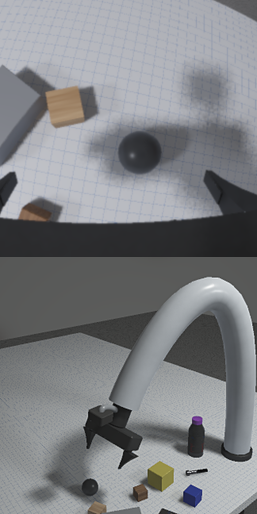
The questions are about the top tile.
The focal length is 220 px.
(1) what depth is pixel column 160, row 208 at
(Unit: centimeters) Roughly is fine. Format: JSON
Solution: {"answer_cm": 23}
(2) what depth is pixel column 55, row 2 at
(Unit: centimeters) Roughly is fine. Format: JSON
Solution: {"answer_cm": 24}
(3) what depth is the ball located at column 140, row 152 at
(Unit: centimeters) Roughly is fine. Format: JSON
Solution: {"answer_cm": 19}
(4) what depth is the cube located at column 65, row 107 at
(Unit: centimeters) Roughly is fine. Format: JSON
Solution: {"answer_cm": 20}
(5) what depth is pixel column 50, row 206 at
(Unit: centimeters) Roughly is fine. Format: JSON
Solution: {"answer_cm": 21}
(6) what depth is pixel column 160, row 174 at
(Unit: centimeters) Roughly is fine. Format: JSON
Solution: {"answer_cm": 24}
